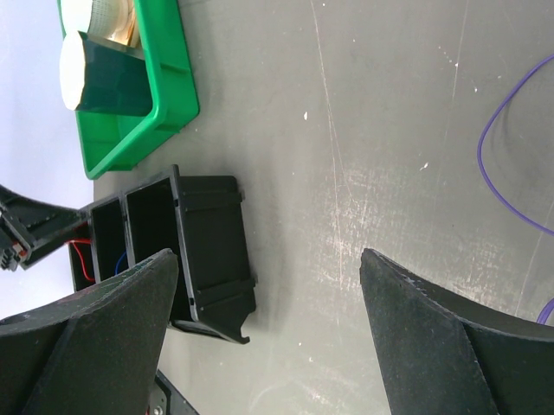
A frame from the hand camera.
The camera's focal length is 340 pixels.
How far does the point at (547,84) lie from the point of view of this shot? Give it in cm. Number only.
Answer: 18.3
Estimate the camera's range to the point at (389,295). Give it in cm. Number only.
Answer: 11.2
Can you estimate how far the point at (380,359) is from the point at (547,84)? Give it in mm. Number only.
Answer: 176
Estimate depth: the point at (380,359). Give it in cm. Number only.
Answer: 12.1
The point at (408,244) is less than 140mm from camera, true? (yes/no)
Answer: No
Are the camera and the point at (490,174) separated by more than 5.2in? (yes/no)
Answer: Yes
